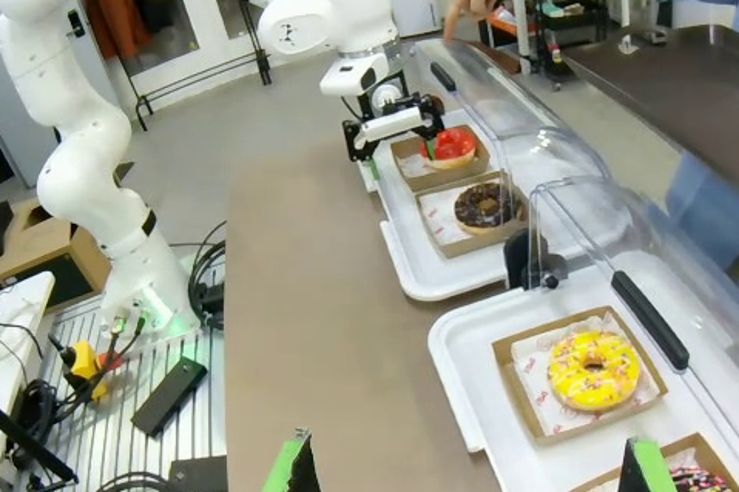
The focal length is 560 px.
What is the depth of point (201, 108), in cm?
362.5
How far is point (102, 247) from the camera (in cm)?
84.9
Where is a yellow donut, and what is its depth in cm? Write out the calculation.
Pixel: (593, 364)
Edges: (548, 371), (639, 371)
Apparent size = 639 − 548 = 91 px
Actual size ≈ 9.3 cm
Distance from the camera = focal length × actual size ÷ apparent size = 560 × 9.3 ÷ 91 = 57.2 cm
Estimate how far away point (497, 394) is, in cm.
57.7
